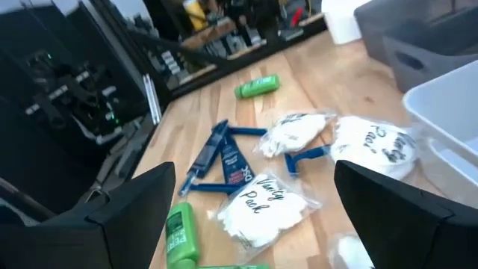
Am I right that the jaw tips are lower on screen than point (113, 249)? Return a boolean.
false
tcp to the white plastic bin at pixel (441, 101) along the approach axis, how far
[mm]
114 mm
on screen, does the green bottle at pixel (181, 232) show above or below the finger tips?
below
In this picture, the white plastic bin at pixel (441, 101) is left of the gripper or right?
right
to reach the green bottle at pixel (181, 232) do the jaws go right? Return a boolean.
false
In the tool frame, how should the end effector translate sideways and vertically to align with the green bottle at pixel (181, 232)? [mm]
75 mm to the left, 146 mm down
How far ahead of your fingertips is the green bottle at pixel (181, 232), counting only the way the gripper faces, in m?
0.123 m
